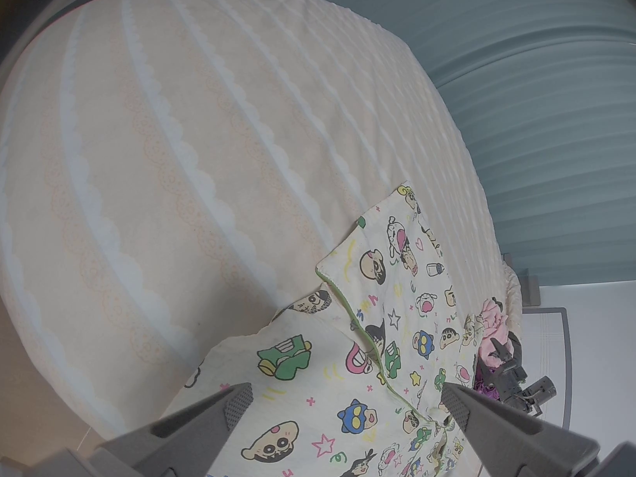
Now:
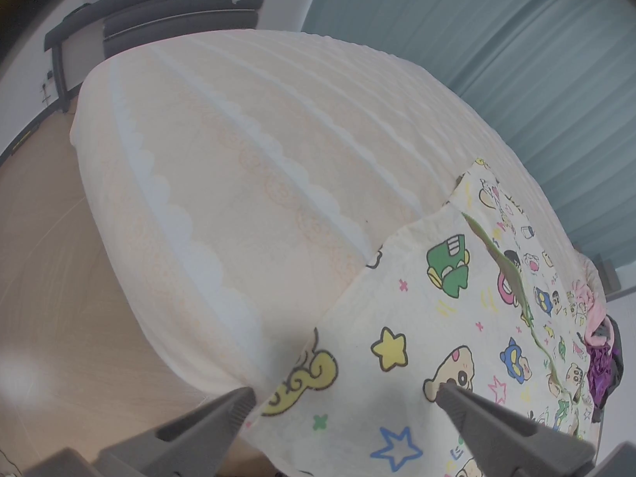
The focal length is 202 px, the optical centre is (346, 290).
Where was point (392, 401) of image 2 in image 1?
[218, 460]
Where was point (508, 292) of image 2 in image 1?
[358, 365]
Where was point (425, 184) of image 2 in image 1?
[295, 245]
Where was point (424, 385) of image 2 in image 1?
[241, 451]
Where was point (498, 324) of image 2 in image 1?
[342, 388]
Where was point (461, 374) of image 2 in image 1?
[281, 440]
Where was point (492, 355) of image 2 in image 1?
[325, 417]
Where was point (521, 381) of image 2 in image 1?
[358, 432]
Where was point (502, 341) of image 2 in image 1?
[343, 403]
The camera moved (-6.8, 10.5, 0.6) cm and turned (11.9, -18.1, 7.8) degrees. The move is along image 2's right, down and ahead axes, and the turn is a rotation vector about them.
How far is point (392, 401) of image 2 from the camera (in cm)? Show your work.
Match in image 1: (218, 460)
Lens distortion: too large to triangulate
Depth ~ 9.3 cm
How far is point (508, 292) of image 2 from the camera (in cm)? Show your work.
Match in image 1: (358, 365)
Lens distortion: too large to triangulate
Depth ~ 15.9 cm
